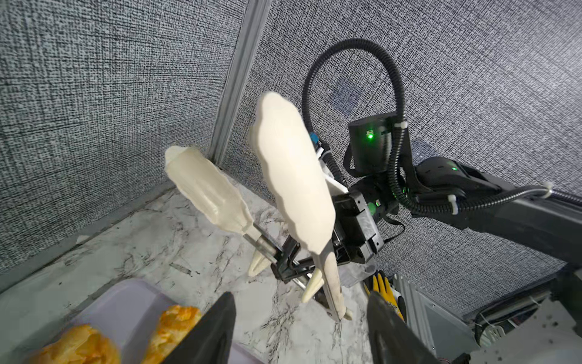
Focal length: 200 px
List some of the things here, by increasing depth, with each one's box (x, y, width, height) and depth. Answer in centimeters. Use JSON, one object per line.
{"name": "bread pastry", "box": [142, 305, 60, 59], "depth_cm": 28.9}
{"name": "light purple tray", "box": [67, 279, 197, 85], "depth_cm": 30.5}

